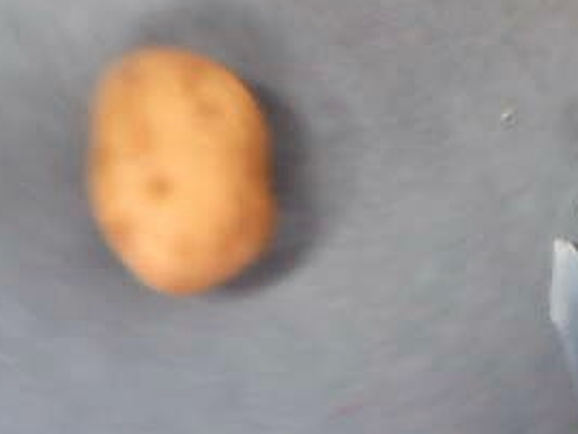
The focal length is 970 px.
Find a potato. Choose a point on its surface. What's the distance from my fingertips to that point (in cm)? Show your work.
Where the fingertips would meet: at (242, 263), depth ≈ 13.4 cm
Potato: at (179, 164), depth ≈ 31.4 cm
Ahead = object depth - fingertip depth = 31.4 - 13.4 = 18.0 cm
Right of the fingertips ≈ -2.1 cm
Down from the fingertips ≈ 0.3 cm
Distance = √(ahead² + right² + down²) = √(18.0² + (-2.1)² + 0.3²) = 18.1 cm
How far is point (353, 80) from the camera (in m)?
0.37
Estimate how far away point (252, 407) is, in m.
0.33
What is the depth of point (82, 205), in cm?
37.2
